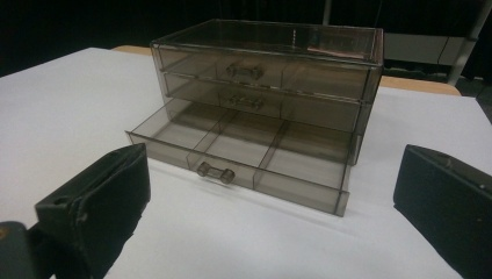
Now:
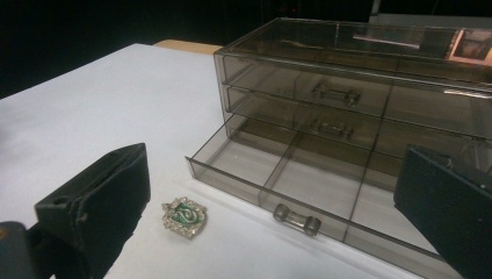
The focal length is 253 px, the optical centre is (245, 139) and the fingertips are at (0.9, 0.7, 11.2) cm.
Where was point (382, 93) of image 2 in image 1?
[281, 69]
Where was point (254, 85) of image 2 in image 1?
[186, 70]
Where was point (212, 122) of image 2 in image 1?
[155, 107]
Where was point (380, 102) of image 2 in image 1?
[280, 76]
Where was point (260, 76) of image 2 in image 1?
[190, 62]
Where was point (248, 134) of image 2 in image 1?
[186, 114]
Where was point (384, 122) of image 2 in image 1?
[285, 93]
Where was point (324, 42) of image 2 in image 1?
[247, 36]
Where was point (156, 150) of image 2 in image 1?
[102, 133]
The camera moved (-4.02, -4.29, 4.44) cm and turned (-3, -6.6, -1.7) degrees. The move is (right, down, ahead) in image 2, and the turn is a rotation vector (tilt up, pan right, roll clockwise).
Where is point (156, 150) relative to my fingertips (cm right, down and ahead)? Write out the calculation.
In image 1: (102, 133)
Lens distortion: small
Corrected for the turn = (102, 133) rotated by (3, 6.6, 1.7) degrees = (138, 117)
Parallax in y = 117 - 150 = -33 px
Pixels from centre = 117 - 139 = -22 px
Depth = (focal length × move down - pixels from centre × move ahead) / parallax = (253 × (-4.29) - (-22) × 4.44) / (-33) = (-1085.37 - (-97.68)) / (-33) = -987.69 / (-33) = 29.9 cm
Right of the camera = (x - centre x) × depth / focal length = (156 - 245) × 29.9 / 253 = -10.5 cm
Down from the camera = (y - centre y) × depth / focal length = (150 - 139) × 29.9 / 253 = 1.3 cm
Offset = (right, down, depth) - fingertips = (-10.5, 1.3, 29.9) - (0.9, 0.7, 11.2) = (-11.4, 0.6, 18.7) cm
Is that point where the fingertips would close? no
